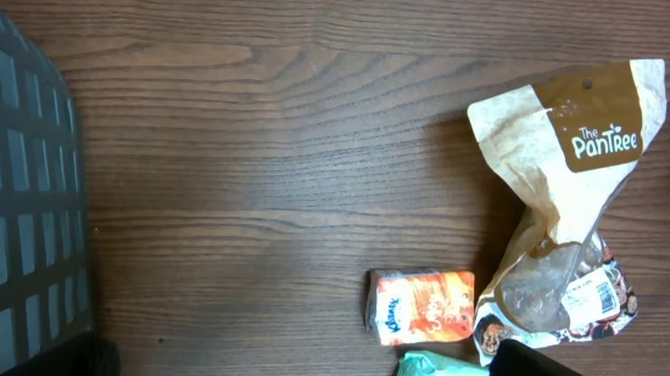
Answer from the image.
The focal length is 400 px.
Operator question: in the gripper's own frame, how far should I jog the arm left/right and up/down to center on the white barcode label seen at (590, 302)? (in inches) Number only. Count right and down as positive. 8.8, 4.8
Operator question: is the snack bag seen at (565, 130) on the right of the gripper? yes
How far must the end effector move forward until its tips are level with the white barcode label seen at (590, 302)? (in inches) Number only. 6.8
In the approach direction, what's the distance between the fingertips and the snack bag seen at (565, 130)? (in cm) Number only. 17.6
